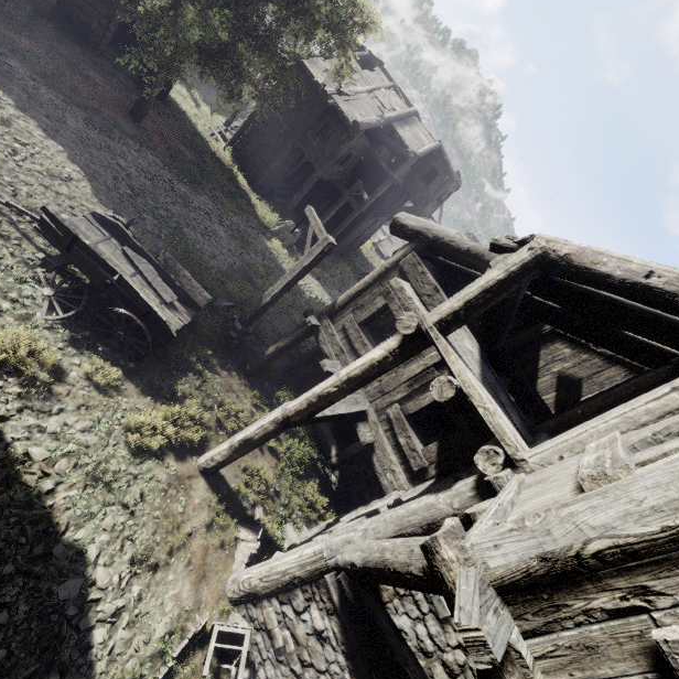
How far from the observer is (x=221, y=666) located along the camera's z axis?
5.30 meters

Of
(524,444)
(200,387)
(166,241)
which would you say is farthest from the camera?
(166,241)

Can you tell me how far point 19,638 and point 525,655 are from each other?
5.23 metres

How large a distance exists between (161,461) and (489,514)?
5.95 metres

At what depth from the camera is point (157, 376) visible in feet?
25.1

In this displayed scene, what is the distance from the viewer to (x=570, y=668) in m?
1.95

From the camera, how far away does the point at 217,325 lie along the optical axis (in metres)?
10.2

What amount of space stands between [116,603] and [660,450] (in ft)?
20.9

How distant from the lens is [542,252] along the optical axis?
4171 mm

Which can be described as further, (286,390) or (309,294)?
(309,294)

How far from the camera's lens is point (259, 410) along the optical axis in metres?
9.77

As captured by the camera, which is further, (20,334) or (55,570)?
(20,334)

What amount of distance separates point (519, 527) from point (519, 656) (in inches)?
26.2

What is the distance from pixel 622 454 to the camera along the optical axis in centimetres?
263

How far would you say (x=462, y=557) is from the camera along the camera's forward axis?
2.24 m

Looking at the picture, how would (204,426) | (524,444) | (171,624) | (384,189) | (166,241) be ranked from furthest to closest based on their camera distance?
1. (384,189)
2. (166,241)
3. (204,426)
4. (171,624)
5. (524,444)

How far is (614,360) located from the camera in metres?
9.33

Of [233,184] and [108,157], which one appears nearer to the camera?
[108,157]

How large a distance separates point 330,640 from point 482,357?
5.18m

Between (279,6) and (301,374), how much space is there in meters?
11.7

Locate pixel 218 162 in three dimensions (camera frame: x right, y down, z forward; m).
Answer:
(-6.61, -9.68, 19.33)

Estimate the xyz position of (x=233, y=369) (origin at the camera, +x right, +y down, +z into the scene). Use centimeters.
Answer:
(-298, 85, 984)

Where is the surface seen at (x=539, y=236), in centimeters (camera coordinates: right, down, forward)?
(238, -123, 422)
